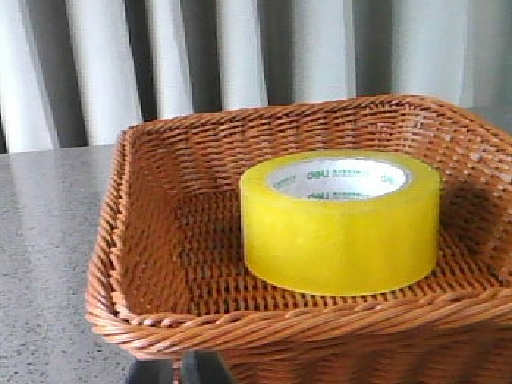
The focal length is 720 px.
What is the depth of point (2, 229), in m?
0.56
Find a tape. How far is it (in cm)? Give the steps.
Position in the image: (338, 223)
Edge pixels: (242, 223), (437, 223)
Apparent size = 437 - 242 = 195 px
True size ≈ 10.5 cm
Depth = focal length × true size / apparent size = 720 × 10.5 / 195 = 38.8 cm
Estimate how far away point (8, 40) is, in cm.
73.1
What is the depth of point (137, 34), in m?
0.76
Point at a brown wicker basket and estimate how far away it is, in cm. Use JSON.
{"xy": [426, 348], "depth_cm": 26.5}
